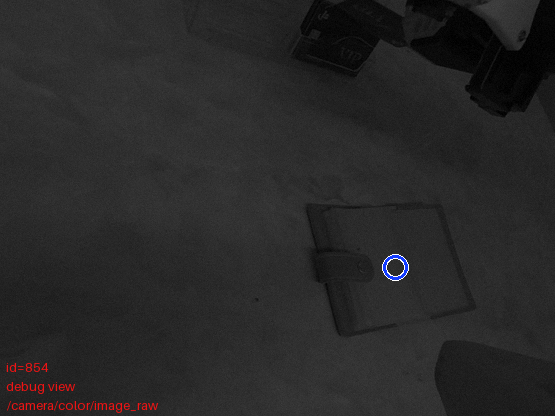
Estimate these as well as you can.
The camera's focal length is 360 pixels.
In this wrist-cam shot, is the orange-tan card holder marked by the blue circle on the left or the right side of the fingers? right
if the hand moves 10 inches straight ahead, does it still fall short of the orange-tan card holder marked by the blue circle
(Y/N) N
